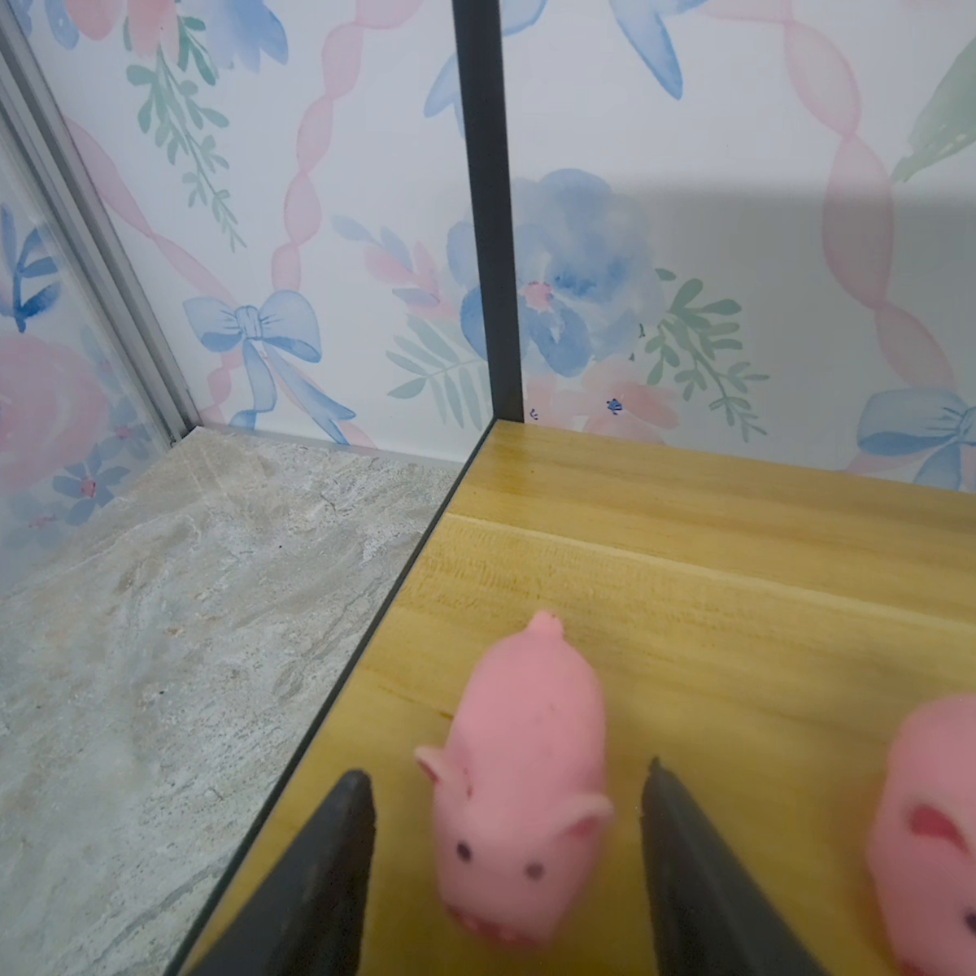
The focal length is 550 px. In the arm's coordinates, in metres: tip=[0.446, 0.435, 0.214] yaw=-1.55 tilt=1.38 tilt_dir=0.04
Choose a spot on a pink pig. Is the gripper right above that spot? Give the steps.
Pink pig: at (520, 794)
Where the gripper would land: (500, 799)
Error right in the image ≈ 0.004 m
Error up in the image ≈ -0.006 m
Image right, in the arm's axes = (cos(yaw), sin(yaw)) = (cos(-1.55), sin(-1.55)) = (0.021, -1.000)
Image up, in the arm's axes = (-sin(yaw), cos(yaw)) = (1.000, 0.021)
Move = error right · image right + error up · image up = 0.004 · (0.021, -1.000) + (-0.006) · (1.000, 0.021) = (-0.006, -0.004) m
New position = tip + move = (0.446, 0.435) + (-0.006, -0.004) = (0.440, 0.431) m
Distance to move = √((-0.006)² + (-0.004)²) = 0.007 m
Lined up (within 0.02 m)? 0.007 < 0.02, so yes
